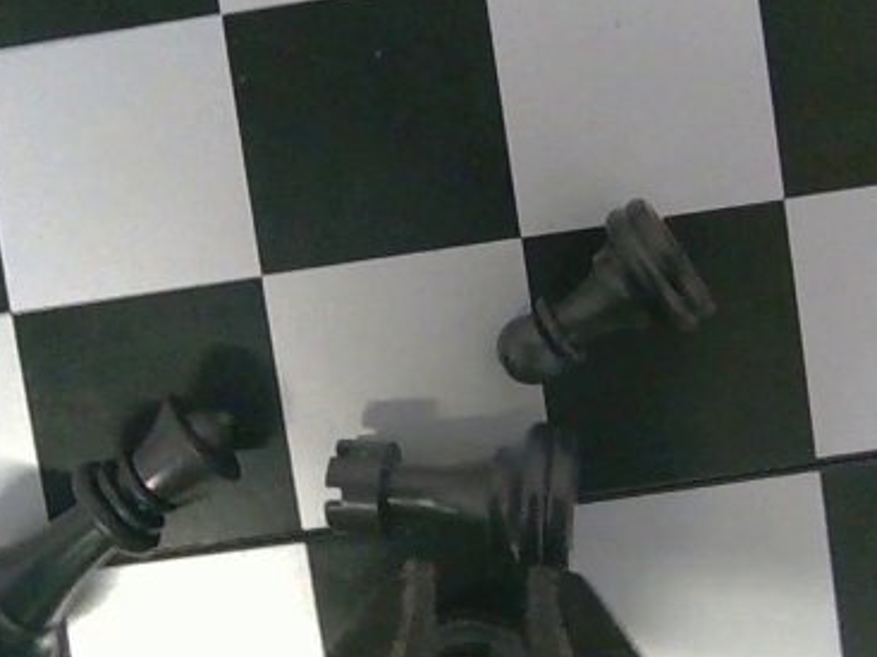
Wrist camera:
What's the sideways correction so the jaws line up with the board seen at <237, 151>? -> 2.9 centimetres to the left
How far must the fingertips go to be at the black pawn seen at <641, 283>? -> about 3.9 centimetres
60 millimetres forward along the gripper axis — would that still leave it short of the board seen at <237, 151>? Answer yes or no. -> no
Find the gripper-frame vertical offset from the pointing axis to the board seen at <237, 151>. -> 3.9 centimetres up
